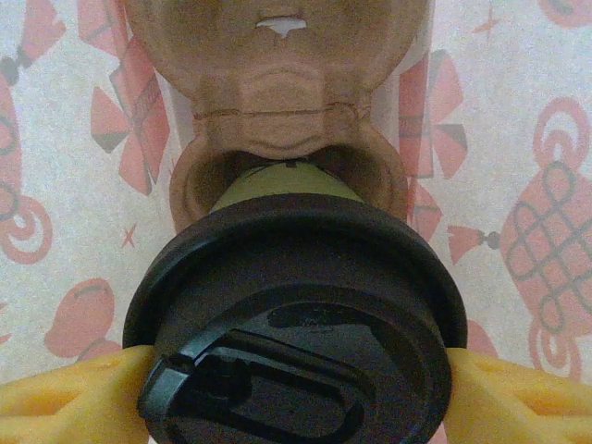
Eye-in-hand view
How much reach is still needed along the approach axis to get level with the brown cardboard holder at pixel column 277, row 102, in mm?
Around 80 millimetres
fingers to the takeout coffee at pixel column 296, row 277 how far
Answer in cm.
Around 3.5 centimetres
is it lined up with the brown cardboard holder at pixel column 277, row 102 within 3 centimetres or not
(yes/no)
No
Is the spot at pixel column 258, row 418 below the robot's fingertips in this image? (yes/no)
Yes
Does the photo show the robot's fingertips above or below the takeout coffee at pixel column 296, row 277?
Below
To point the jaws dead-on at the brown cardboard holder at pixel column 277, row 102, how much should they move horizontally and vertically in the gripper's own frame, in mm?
9 millimetres to the left, 56 millimetres up
